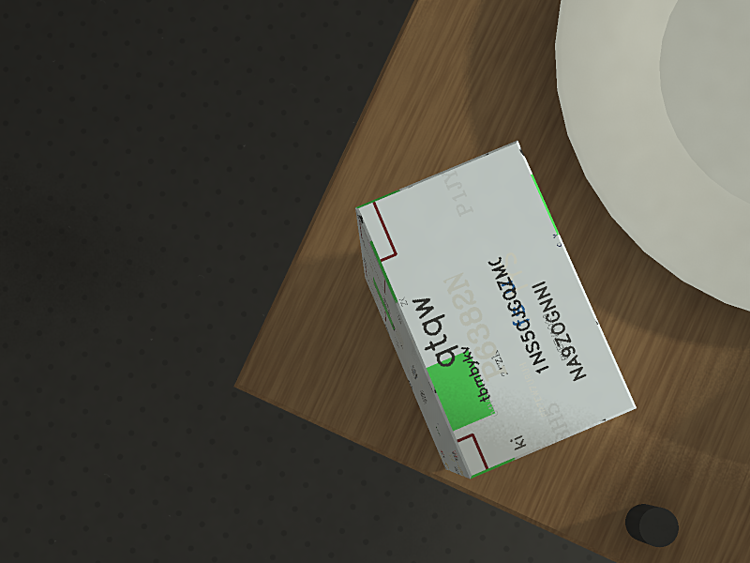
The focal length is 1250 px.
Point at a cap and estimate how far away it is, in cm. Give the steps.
Pixel: (652, 524)
Opposite edges: (646, 542), (657, 507)
Apparent span = sqrt((657 - 646)^2 + (542 - 507)^2) = 37 px
Physical span ≈ 1.5 cm
Depth = focal length * physical span / apparent span = 1250 * 1.5 / 37 = 50.7 cm
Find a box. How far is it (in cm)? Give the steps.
Pixel: (487, 313)
Opposite edges: (430, 176), (544, 447)
Apparent span = sqrt((544 - 430)^2 + (447 - 176)^2) = 294 px
Physical span ≈ 9.1 cm
Depth = focal length * physical span / apparent span = 1250 * 9.1 / 294 = 38.7 cm
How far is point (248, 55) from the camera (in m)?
1.379
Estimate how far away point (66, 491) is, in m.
1.319
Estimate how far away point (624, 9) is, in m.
0.562
